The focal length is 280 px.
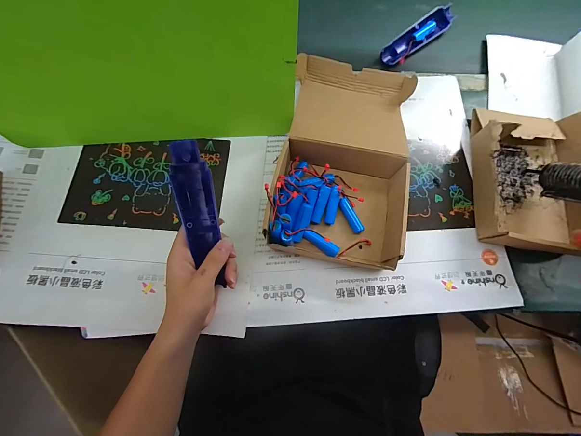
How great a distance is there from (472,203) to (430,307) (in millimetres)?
166

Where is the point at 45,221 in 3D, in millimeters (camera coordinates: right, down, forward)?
(-315, 4, 358)

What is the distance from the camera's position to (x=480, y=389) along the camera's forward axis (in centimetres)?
68.0

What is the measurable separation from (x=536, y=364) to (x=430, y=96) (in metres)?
0.75

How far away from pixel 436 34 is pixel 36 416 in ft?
3.76

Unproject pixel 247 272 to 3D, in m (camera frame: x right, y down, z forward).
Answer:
(-0.056, 0.070, 0.358)

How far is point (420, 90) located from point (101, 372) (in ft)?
2.97

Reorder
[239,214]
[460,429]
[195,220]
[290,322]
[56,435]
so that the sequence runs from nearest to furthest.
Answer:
[195,220] → [290,322] → [239,214] → [56,435] → [460,429]

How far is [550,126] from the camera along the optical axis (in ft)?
1.38

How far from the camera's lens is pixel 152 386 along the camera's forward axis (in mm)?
293

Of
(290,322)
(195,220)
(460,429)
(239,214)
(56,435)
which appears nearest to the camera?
(195,220)

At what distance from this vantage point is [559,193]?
35.2 centimetres

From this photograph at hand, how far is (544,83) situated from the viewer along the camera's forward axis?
0.46m

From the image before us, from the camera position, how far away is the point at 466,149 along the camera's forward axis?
0.43 metres

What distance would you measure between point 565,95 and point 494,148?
0.21 metres

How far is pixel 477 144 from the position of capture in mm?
406

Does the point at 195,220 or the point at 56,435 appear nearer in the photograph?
the point at 195,220

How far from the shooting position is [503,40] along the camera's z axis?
19.14 inches

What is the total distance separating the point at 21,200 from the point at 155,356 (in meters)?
0.28

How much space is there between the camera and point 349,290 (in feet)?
1.18

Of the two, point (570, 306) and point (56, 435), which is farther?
point (56, 435)

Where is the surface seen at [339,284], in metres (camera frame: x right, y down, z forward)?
(0.063, 0.086, 0.360)

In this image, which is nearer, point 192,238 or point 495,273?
point 192,238
